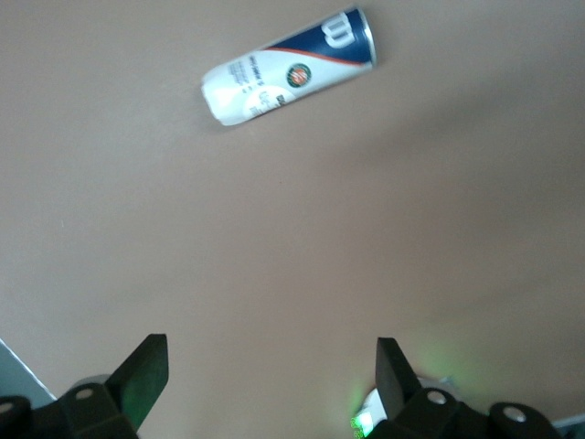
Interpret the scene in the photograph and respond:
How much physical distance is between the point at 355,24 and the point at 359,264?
354 millimetres

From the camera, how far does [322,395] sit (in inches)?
27.70

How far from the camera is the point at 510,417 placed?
0.309 feet

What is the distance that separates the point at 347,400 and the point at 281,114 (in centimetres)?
56.2

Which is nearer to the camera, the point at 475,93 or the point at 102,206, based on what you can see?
the point at 475,93

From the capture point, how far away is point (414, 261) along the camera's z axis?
58.7 centimetres

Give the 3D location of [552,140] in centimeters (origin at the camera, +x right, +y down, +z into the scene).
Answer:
(37.2, -12.0, 50.8)

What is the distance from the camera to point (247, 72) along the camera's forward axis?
16.66 inches

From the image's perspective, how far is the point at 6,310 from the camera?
64.4 cm

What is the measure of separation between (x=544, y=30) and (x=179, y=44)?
48.0 centimetres

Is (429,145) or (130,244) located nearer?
(429,145)

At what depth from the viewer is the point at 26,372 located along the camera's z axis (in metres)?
0.699

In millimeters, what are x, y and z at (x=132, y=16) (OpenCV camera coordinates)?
(-214, -272, 463)

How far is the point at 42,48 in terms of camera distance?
480 millimetres

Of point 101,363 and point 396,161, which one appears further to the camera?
point 101,363

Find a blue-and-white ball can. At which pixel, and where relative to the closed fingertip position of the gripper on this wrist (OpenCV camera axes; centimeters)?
[288,78], offset (0.2, -23.6, 25.9)

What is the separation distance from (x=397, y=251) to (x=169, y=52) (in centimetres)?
45.0

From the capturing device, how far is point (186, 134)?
0.519m
